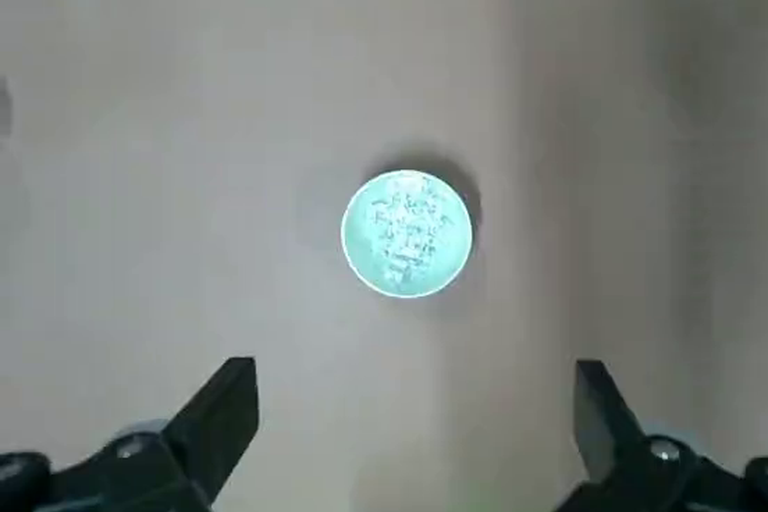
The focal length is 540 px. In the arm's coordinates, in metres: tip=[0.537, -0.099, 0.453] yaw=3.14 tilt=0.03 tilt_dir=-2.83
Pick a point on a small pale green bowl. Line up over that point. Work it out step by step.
Small pale green bowl: at (406, 233)
Going straight down, the gripper lands at: (436, 193)
Gap right in the image ≈ -0.033 m
Gap up in the image ≈ -0.044 m
Image right, in the arm's axes = (cos(yaw), sin(yaw)) = (cos(3.14), sin(3.14)) = (-1.000, 0.002)
Image up, in the arm's axes = (-sin(yaw), cos(yaw)) = (-0.002, -1.000)
Move = gap right × image right + gap up × image up = -0.033 × (-1.000, 0.002) + (-0.044) × (-0.002, -1.000) = (0.033, 0.044) m
Target = tip + move = (0.537, -0.099) + (0.033, 0.044) = (0.570, -0.055) m
Length of the move = √(0.033² + 0.044²) = 0.055 m
Already lined up (within 0.02 m)? 0.055 ≥ 0.02, so no
